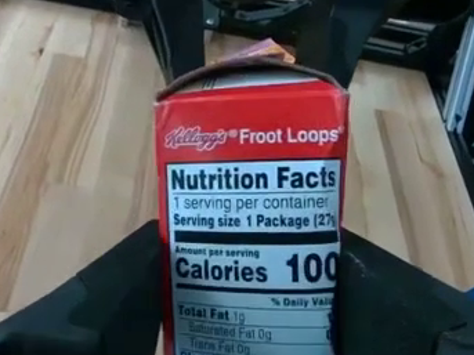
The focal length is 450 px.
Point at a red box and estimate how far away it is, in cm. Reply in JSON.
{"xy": [252, 113], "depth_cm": 8.7}
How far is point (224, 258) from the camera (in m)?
0.090
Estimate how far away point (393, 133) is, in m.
0.538
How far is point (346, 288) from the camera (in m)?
0.085
